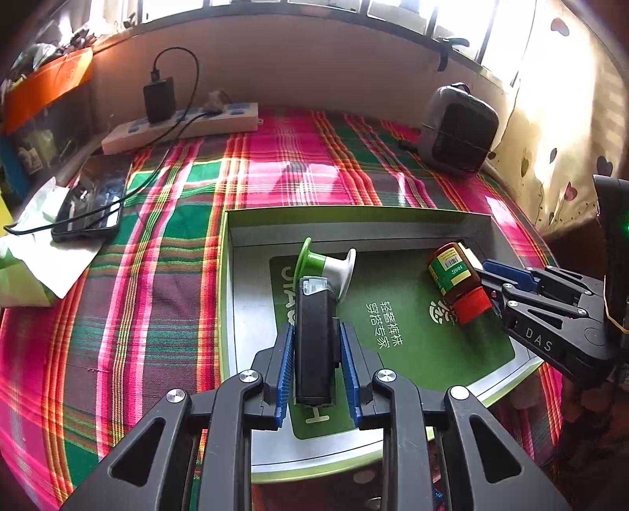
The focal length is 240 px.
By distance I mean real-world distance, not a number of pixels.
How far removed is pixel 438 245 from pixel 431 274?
41mm

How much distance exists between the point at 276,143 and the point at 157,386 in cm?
29.2

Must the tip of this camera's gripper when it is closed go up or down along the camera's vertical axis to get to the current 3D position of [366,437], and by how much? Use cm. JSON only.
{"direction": "down", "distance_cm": 5.8}

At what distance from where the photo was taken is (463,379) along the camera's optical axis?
132mm

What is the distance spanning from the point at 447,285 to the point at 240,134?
0.311 m

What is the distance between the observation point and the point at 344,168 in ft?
0.867

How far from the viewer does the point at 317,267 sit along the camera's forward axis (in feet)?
0.454

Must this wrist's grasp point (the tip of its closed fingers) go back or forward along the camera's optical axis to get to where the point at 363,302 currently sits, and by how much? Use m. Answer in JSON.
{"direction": "forward", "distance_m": 0.028}

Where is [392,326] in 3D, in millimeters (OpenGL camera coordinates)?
(51, -39, -150)

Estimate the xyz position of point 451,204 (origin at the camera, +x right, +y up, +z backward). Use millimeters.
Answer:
(173, 78, -262)

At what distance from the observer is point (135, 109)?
30.1 centimetres

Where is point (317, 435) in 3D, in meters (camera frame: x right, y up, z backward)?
(0.002, -0.088, -0.105)

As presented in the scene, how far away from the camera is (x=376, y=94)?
37.6cm

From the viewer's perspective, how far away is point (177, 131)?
26.4 cm

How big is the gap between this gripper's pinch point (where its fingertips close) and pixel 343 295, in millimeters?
28

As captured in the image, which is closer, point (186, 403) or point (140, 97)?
point (186, 403)

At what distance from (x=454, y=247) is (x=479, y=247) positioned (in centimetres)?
8.4

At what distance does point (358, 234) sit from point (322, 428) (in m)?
0.136

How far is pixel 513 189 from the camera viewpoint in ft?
1.276

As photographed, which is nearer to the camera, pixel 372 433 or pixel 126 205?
pixel 372 433

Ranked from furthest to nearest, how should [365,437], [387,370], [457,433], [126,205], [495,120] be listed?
[495,120], [126,205], [365,437], [387,370], [457,433]

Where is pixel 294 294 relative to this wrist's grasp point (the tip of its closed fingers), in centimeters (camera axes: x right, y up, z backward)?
(-1.2, 1.7, -2.4)

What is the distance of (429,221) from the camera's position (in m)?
0.187

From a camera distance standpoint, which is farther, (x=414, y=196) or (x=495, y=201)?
(x=495, y=201)

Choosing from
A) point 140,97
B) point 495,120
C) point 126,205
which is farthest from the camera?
point 140,97

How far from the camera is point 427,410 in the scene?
63 mm

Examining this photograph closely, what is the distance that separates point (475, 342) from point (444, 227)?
10.5cm
